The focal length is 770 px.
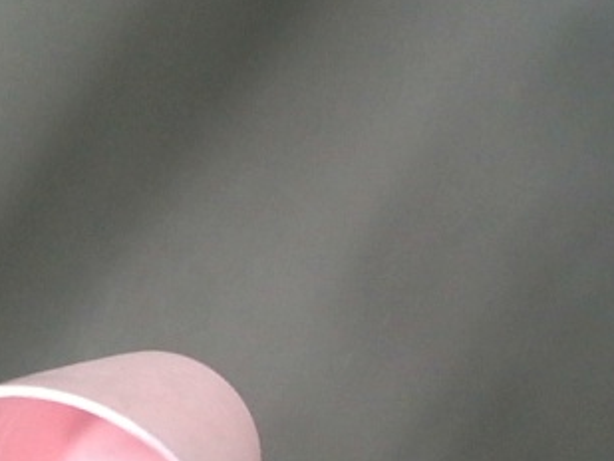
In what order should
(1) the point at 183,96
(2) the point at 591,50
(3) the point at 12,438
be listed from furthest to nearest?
(1) the point at 183,96
(2) the point at 591,50
(3) the point at 12,438

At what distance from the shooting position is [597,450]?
53.4 cm

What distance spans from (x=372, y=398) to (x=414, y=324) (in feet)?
0.203

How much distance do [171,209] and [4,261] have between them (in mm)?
136

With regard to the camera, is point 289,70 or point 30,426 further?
point 289,70

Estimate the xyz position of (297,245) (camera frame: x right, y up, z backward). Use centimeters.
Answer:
(-0.7, -1.1, -53.8)

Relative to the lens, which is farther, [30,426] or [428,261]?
[428,261]

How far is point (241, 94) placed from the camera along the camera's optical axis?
52.8 centimetres

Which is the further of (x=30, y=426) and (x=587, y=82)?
(x=587, y=82)

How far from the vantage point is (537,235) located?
51.9cm

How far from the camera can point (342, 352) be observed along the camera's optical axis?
1.789ft

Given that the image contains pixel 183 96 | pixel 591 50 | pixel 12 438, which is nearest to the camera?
pixel 12 438

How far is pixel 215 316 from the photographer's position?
0.552 meters

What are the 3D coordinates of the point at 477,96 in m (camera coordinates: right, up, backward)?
(0.111, 0.087, -0.511)

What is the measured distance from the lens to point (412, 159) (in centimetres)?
52.1

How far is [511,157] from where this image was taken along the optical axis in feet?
1.686

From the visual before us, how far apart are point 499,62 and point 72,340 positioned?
0.360 meters

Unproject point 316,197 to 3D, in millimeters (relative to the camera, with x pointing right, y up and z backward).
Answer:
(6, 22, -532)

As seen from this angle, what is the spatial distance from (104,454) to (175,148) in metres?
0.355

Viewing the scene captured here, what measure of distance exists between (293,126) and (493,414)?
24.5 cm

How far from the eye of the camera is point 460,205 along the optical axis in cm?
52.2

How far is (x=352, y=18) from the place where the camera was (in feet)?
1.684

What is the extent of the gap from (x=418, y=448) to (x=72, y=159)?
323 mm
